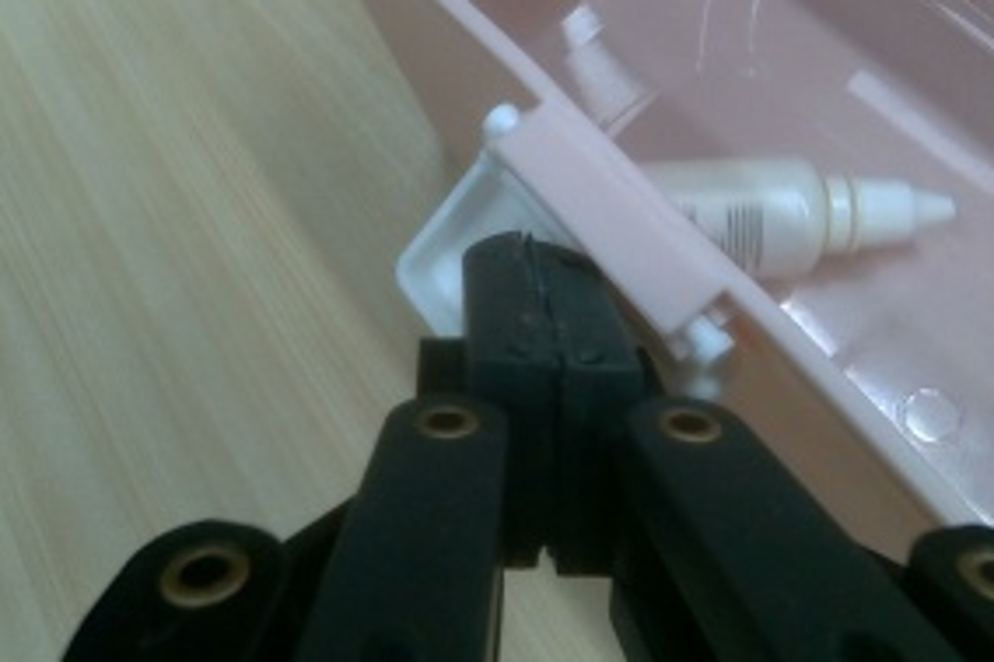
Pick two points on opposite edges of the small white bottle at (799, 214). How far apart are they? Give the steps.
True size ≈ 3.0 cm
Endpoints: (798, 161), (802, 270)
Apparent size = √((802 − 798)² + (270 − 161)²) = 109 px
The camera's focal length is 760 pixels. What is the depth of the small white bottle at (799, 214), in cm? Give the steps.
Distance = focal length × true size ÷ apparent size = 760 × 3.0 ÷ 109 = 20.9 cm
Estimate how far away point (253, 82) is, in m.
0.26
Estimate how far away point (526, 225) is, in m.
0.09
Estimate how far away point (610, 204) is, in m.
0.08
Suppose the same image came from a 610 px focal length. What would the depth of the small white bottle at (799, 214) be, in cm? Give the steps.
Distance = focal length × true size ÷ apparent size = 610 × 3.0 ÷ 109 = 16.8 cm
